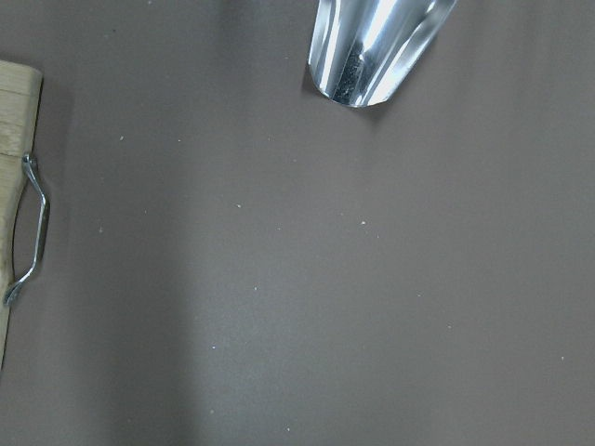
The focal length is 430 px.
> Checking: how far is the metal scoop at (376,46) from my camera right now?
approx. 12.8 inches
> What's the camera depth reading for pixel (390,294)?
approx. 14.5 inches
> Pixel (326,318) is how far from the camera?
approx. 14.4 inches
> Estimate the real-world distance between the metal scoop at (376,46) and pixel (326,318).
approx. 8.7 inches
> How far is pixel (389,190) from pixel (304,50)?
approx. 5.2 inches
